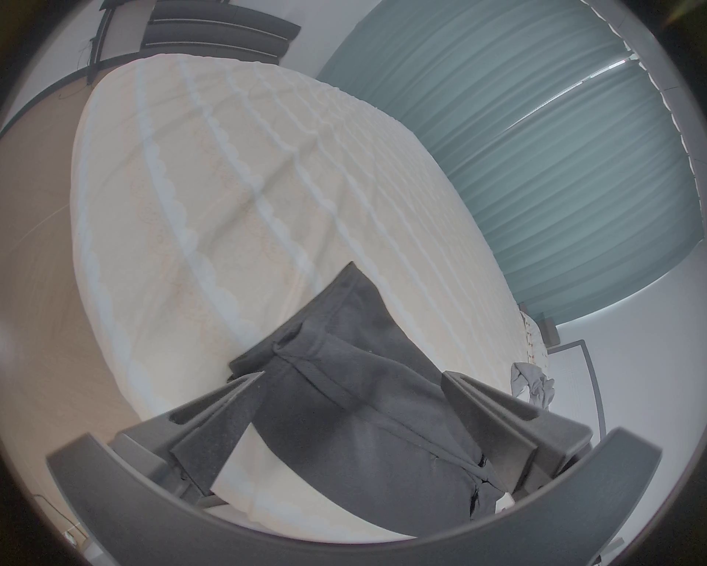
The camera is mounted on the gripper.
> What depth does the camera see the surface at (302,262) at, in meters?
0.172 m, roughly.
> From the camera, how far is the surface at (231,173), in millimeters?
It's 151 mm away.
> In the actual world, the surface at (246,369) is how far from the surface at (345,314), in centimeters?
Estimated: 9.6 cm.
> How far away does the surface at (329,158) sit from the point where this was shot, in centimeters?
I'd estimate 26.4 cm.
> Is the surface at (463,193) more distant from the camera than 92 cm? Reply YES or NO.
YES
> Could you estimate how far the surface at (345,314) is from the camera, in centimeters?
About 17.6 cm.
